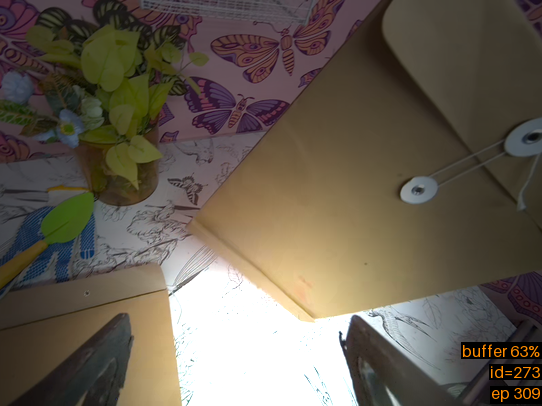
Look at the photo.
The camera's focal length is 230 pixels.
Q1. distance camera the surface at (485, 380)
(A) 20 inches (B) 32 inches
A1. (A)

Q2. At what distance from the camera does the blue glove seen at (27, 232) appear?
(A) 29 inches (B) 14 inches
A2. (B)

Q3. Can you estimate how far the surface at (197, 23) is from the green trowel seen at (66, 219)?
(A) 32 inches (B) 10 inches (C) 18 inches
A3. (C)

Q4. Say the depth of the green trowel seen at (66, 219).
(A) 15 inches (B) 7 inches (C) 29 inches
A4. (A)

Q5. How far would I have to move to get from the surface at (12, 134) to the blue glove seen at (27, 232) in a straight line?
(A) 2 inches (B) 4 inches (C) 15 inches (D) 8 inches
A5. (D)

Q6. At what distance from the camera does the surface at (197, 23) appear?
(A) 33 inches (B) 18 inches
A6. (B)

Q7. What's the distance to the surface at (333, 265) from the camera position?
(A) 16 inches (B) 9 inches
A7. (B)

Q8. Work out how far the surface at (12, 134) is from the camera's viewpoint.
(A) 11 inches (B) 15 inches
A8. (B)

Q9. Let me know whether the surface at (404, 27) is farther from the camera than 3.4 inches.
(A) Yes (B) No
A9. (A)

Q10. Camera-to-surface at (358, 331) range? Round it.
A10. 4 inches

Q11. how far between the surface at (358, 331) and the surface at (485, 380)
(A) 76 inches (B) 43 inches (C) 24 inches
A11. (C)

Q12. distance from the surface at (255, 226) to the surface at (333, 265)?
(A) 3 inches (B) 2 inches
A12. (A)

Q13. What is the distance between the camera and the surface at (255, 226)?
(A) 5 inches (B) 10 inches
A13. (B)

